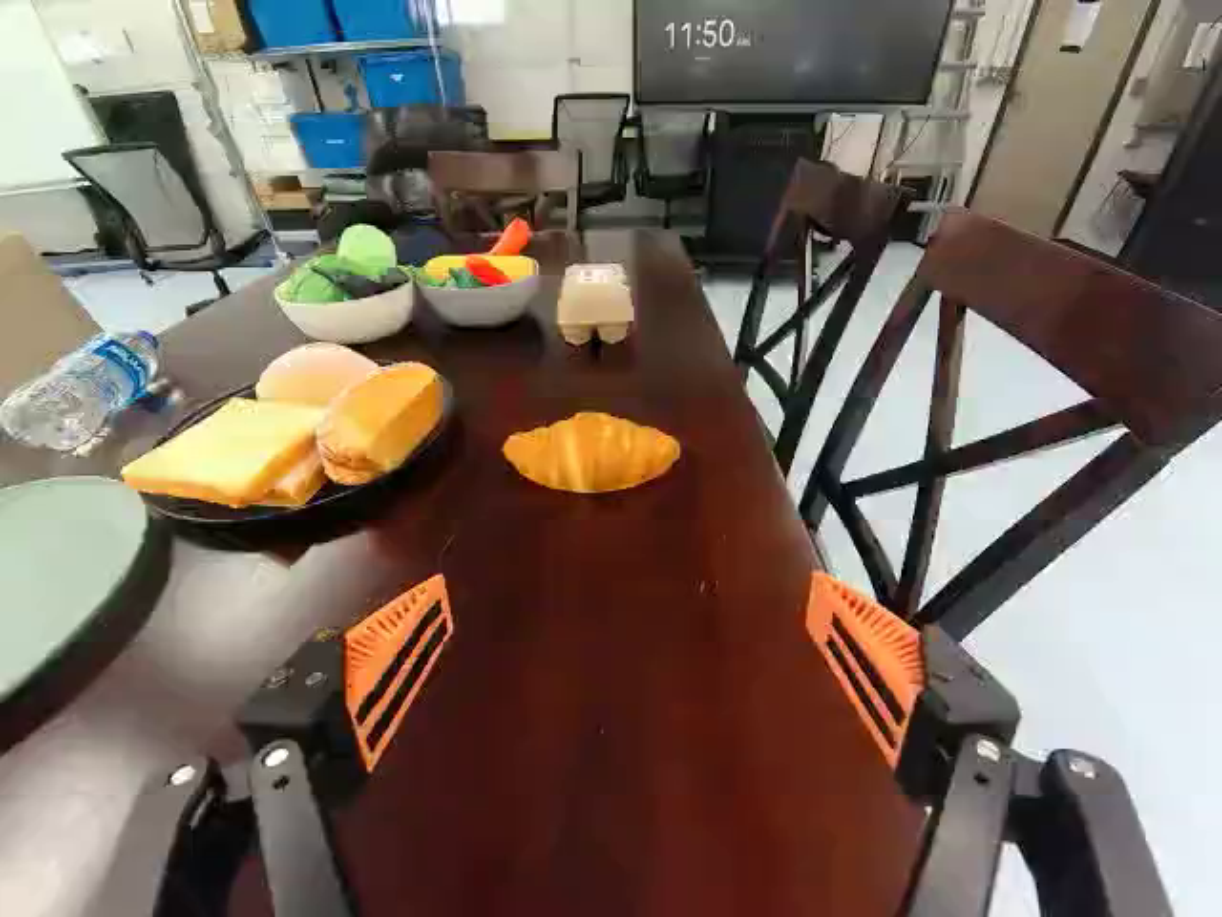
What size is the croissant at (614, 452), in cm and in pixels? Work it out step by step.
True size ~ 14.8 cm
Opposite edges: (503, 452), (680, 452)
Apparent size = 680 - 503 = 177 px
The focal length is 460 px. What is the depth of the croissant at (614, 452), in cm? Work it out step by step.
Distance = focal length * true size / apparent size = 460 * 14.8 / 177 = 38.5 cm
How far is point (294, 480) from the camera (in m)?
0.353
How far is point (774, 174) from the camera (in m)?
2.839
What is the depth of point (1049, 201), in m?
3.807
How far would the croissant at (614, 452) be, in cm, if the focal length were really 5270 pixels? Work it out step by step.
Distance = focal length * true size / apparent size = 5270 * 14.8 / 177 = 440.7 cm
